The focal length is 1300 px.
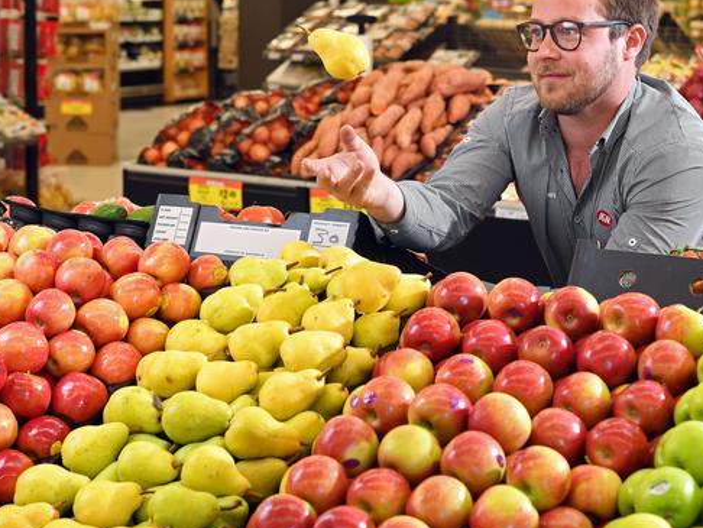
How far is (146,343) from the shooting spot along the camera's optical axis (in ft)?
7.52

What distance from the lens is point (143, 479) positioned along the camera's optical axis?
6.12 feet

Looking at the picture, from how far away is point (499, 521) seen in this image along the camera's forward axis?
1.58 meters

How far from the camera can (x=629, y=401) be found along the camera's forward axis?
5.83 ft

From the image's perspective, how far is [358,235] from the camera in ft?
8.66

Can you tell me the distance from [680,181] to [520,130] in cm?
46

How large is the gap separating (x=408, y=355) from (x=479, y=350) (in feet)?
0.35

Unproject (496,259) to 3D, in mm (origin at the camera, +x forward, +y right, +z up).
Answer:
(4510, 505, 15)

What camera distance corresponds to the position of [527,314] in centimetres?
200

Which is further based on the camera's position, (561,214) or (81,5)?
(81,5)

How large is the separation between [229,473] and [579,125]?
1637 millimetres

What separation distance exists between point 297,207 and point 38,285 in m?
2.88

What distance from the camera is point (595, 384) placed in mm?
1816

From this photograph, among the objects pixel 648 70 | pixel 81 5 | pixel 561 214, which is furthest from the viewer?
pixel 81 5

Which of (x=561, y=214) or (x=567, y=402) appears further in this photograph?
(x=561, y=214)

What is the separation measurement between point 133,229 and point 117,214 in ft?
0.75

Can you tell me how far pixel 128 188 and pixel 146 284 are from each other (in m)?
3.28

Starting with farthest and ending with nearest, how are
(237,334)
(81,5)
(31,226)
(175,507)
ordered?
(81,5) > (31,226) > (237,334) > (175,507)

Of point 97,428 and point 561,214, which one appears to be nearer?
point 97,428

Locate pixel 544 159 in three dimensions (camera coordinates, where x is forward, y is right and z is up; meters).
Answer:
(3.19, 0.48, 0.26)

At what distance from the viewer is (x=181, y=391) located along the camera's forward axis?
82.0 inches

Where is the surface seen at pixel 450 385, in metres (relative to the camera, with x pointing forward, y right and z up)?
(1.83, 0.14, -0.17)

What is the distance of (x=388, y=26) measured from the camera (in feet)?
26.5
